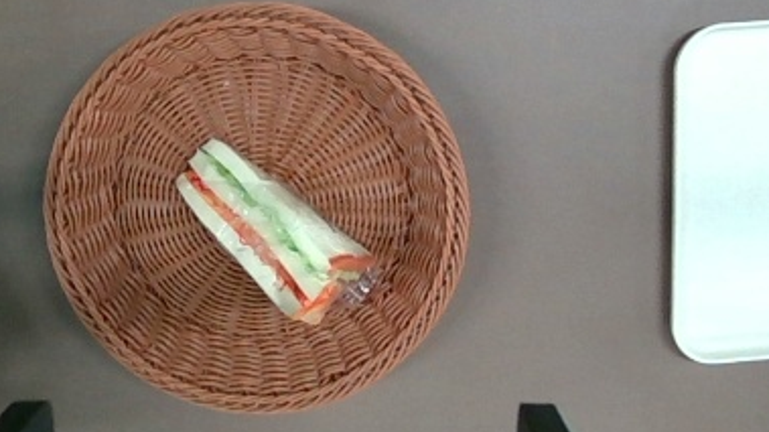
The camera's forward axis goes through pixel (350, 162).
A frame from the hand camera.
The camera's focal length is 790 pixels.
With x right, y down, z forward as the camera axes, give the position of the sandwich relative to the gripper's fingertips in centimeters. Answer: (-3.6, -0.9, 34.2)
